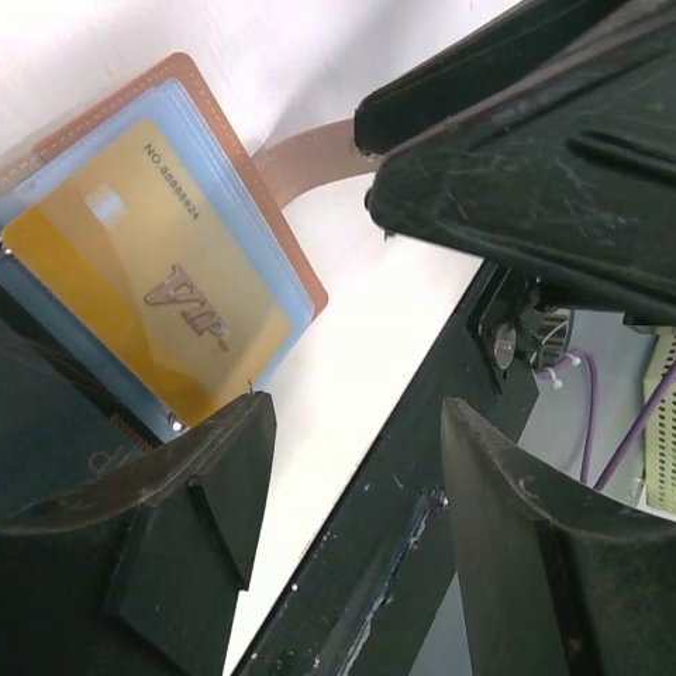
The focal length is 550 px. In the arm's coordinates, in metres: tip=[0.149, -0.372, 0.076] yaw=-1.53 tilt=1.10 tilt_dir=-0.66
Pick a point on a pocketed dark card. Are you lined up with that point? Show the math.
Pocketed dark card: at (19, 426)
Where the gripper would land if it went straight down: (228, 376)
Error right in the picture ≈ -0.062 m
Error up in the picture ≈ -0.003 m
Picture right, in the arm's axes = (cos(yaw), sin(yaw)) = (cos(-1.53), sin(-1.53)) = (0.041, -0.999)
Picture up, in the arm's axes = (-sin(yaw), cos(yaw)) = (0.999, 0.041)
Move = error right × picture right + error up × picture up = -0.062 × (0.041, -0.999) + (-0.003) × (0.999, 0.041) = (-0.006, 0.062) m
New position = tip + move = (0.149, -0.372) + (-0.006, 0.062) = (0.143, -0.310) m
Distance to move = √((-0.006)² + 0.062²) = 0.062 m
Lined up (within 0.02 m)? 0.062 ≥ 0.02, so no
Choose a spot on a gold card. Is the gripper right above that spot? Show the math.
Gold card: at (128, 242)
Where the gripper would land if it went straight down: (228, 376)
Error right in the picture ≈ -0.032 m
Error up in the picture ≈ 0.043 m
Picture right, in the arm's axes = (cos(yaw), sin(yaw)) = (cos(-1.53), sin(-1.53)) = (0.041, -0.999)
Picture up, in the arm's axes = (-sin(yaw), cos(yaw)) = (0.999, 0.041)
Move = error right × picture right + error up × picture up = -0.032 × (0.041, -0.999) + 0.043 × (0.999, 0.041) = (0.042, 0.034) m
New position = tip + move = (0.149, -0.372) + (0.042, 0.034) = (0.191, -0.338) m
Distance to move = √(0.042² + 0.034²) = 0.054 m
Lined up (within 0.02 m)? 0.054 ≥ 0.02, so no
